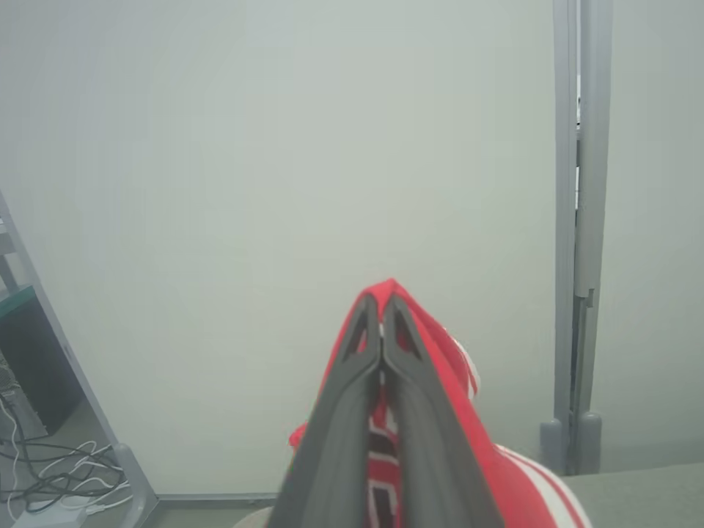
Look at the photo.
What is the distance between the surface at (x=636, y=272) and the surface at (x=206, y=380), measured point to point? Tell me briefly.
Just about 0.781 meters.
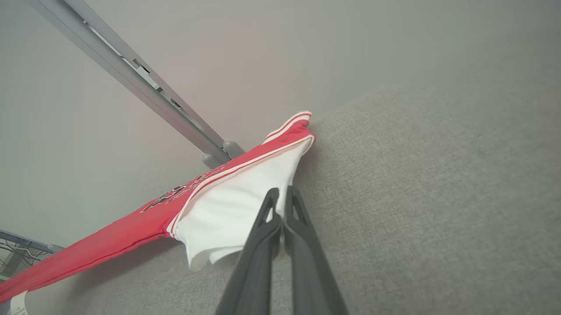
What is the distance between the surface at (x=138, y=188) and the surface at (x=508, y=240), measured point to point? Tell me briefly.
Just about 0.813 meters.
